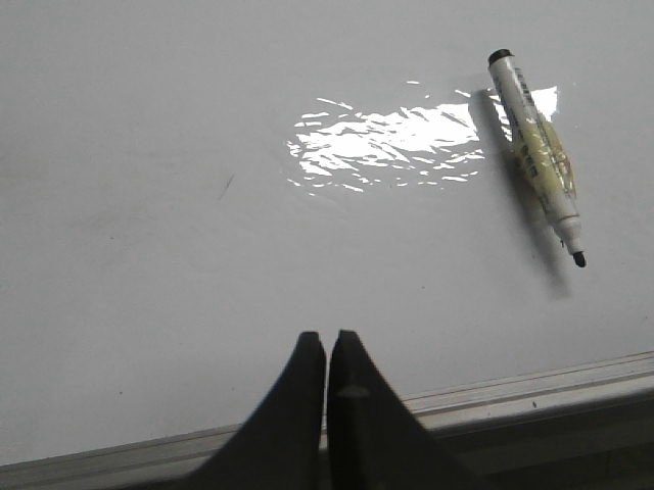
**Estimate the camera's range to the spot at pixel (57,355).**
I'd say 240 millimetres.

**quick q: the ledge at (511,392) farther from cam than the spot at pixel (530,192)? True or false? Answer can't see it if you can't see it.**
false

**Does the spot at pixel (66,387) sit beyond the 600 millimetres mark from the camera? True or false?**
false

